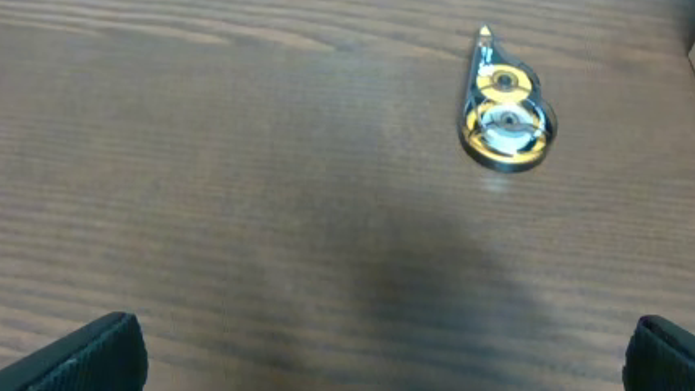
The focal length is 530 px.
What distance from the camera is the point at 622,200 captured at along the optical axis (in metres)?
0.24

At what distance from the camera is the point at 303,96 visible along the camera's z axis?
28.0 centimetres

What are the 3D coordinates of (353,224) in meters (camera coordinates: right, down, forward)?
(0.003, 0.013, 0.237)

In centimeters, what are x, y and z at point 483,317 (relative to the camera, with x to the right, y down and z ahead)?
(5.5, 4.9, 21.2)

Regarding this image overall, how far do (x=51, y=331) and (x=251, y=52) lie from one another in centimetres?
17.0

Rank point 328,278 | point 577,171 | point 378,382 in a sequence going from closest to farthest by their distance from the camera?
point 378,382 < point 328,278 < point 577,171

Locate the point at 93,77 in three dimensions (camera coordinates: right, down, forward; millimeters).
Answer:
(-138, -65, 291)

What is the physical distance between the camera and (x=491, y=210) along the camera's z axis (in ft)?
0.78

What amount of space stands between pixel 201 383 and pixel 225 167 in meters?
0.10

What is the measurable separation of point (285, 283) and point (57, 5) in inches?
9.43

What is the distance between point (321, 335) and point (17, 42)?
0.25 meters

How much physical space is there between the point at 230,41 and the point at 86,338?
0.815ft

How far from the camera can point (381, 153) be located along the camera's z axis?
25.8 centimetres

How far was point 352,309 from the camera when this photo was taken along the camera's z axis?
0.22 metres

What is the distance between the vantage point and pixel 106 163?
0.26 m

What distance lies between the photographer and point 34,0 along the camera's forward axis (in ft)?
1.08

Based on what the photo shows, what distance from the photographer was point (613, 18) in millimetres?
311

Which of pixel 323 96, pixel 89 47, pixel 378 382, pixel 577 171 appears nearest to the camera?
pixel 378 382

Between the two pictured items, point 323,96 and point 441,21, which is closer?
point 323,96

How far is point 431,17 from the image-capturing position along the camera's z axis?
31.5cm

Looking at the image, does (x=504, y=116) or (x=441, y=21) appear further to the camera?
(x=441, y=21)

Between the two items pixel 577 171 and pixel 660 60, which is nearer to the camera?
pixel 577 171

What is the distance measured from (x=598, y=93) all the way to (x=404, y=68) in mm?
108
